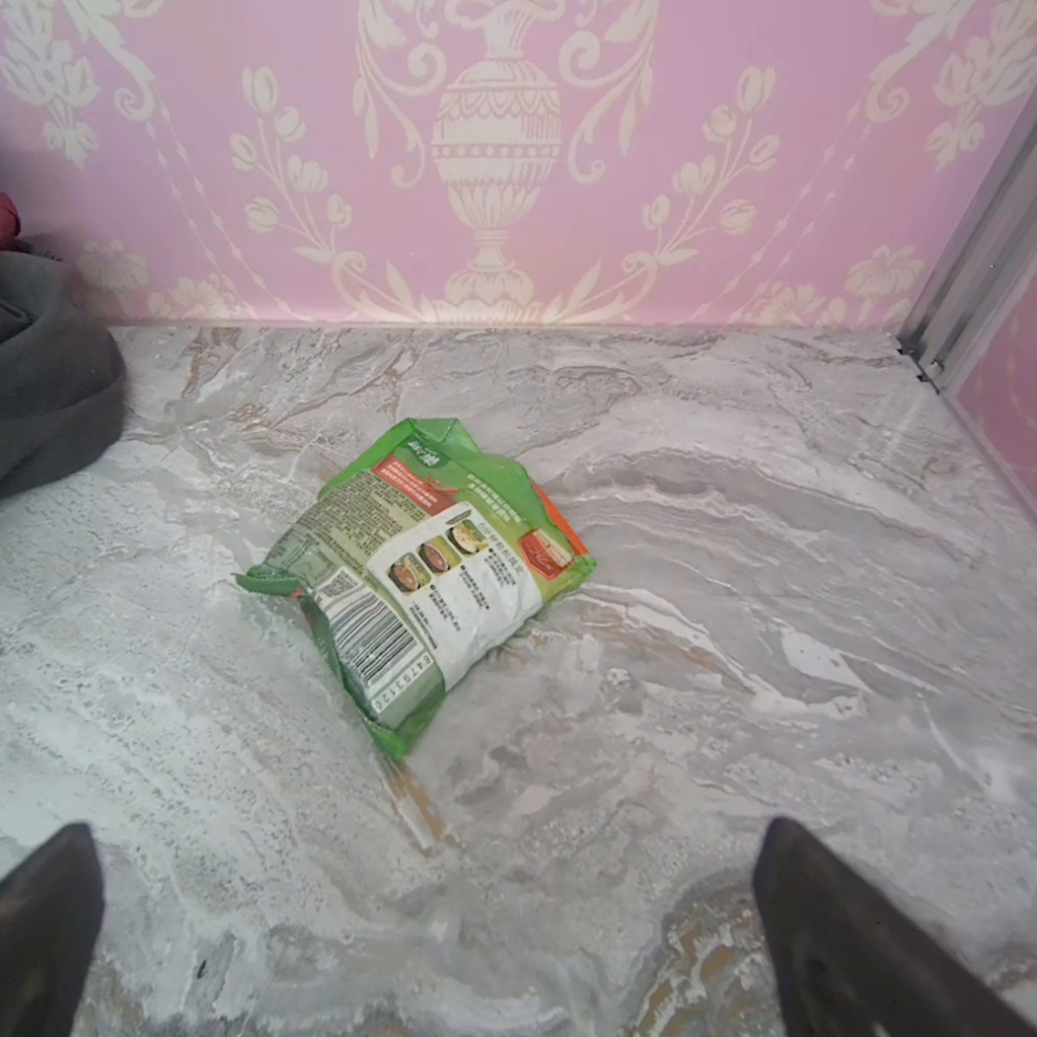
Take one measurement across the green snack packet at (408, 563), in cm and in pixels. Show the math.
Real size ≈ 10.8 cm
Edges: (330, 482), (491, 648)
Size in pixels = √((491 − 330)² + (648 − 482)²) = 231 px
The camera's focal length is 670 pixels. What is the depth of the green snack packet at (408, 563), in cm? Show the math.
Depth = focal length × real size / size in pixels = 670 × 10.8 / 231 = 31.3 cm
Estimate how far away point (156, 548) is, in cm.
34.4
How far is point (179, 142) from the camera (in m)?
0.426
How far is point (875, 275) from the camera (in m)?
0.468
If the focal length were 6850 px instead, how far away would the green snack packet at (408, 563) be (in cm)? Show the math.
Depth = focal length × real size / size in pixels = 6850 × 10.8 / 231 = 320.3 cm
